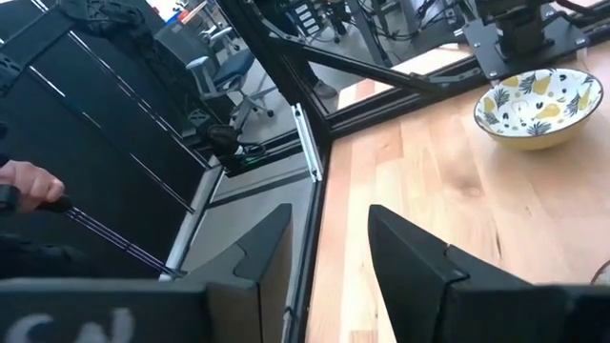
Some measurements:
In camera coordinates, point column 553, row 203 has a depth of 33.8 cm.
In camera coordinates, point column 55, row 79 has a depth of 243.1 cm.
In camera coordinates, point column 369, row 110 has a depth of 67.6 cm.
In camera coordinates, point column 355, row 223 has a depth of 49.0 cm.
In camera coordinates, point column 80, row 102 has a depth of 253.2 cm.
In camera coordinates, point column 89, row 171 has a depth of 242.0 cm.
